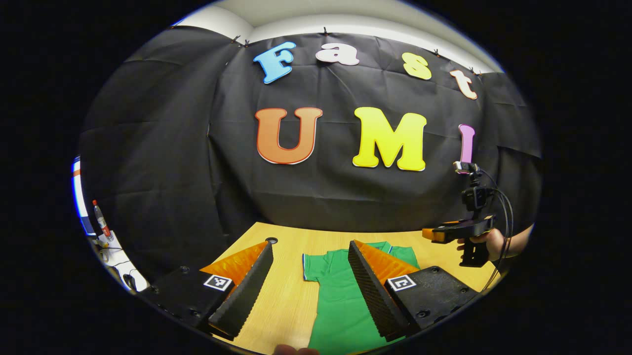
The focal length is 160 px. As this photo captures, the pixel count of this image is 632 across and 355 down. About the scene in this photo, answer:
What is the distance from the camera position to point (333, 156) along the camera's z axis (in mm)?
639

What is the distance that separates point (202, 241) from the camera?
58.2cm

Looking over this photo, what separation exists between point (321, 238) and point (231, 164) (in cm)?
55.4

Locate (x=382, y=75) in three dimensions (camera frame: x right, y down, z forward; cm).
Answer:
(32.5, -58.0, 54.1)

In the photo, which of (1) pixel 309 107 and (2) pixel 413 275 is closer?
(2) pixel 413 275

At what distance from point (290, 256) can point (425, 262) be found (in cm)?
49.3

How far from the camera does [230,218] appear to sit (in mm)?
731

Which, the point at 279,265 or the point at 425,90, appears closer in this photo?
the point at 279,265

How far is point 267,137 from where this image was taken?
661 millimetres

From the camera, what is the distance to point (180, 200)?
49.4 cm

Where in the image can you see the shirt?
(338, 301)

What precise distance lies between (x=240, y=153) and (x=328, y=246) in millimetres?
595

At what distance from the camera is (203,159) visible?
597 mm

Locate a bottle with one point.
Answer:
(101, 220)

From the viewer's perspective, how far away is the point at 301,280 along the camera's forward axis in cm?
36.4

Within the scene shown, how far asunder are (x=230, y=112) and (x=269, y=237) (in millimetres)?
674

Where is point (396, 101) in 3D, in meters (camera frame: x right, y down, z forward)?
(0.365, -0.408, 0.553)

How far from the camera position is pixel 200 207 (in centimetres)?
58.8

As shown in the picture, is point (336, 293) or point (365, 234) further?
point (365, 234)
